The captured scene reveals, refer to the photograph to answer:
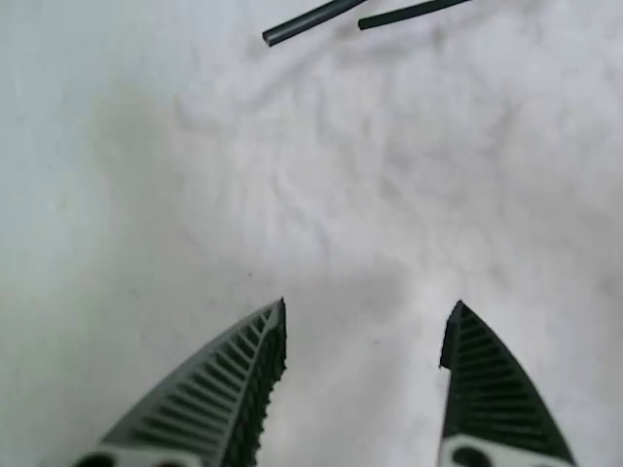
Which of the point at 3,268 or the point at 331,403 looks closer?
the point at 331,403

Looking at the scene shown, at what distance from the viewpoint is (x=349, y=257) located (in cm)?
14.8

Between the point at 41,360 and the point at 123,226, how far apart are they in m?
0.062

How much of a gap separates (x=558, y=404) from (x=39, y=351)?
18.4 cm

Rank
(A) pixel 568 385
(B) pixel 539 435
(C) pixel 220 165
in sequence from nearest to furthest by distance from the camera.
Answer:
(B) pixel 539 435 < (A) pixel 568 385 < (C) pixel 220 165

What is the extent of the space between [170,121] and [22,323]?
9.9 cm

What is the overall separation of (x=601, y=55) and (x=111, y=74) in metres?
0.173

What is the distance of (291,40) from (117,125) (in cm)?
7.5

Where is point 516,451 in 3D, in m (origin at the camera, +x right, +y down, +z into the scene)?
(0.035, 0.037, 0.075)

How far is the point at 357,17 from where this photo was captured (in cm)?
15.3

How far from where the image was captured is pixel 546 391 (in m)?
0.132

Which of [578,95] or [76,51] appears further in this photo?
[76,51]

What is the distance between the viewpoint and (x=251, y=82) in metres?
0.160

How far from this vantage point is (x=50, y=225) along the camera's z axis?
175 mm

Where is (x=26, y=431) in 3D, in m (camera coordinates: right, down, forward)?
(-0.111, 0.077, 0.171)

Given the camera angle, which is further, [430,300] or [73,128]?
[73,128]

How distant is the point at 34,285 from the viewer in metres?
0.174

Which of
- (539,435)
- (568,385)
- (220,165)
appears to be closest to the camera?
(539,435)

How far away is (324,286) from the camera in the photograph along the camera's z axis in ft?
0.489

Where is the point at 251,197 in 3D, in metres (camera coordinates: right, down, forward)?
(-0.022, -0.013, 0.157)

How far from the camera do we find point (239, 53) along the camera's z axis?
16.2 cm

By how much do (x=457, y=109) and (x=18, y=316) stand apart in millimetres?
182

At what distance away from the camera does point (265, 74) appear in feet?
0.523
